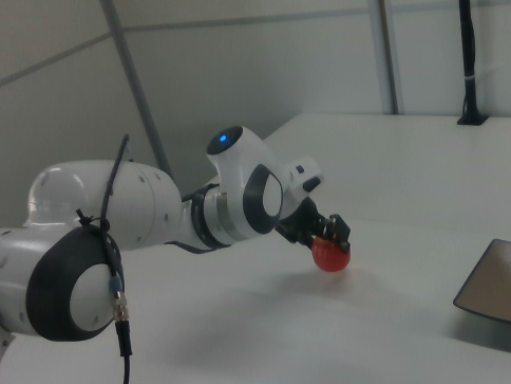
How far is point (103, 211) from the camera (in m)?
0.702
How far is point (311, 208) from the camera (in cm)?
114.7
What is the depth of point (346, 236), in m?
1.191
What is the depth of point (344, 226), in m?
1.182
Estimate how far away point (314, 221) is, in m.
1.155
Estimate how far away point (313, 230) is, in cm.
118.0
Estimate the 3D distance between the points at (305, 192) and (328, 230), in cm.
12.3
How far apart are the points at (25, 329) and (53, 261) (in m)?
0.079
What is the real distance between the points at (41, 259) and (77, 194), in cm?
9.6
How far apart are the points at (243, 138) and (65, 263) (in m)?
0.442
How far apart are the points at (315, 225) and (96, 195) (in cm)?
52.3
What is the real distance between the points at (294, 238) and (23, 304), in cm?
67.7
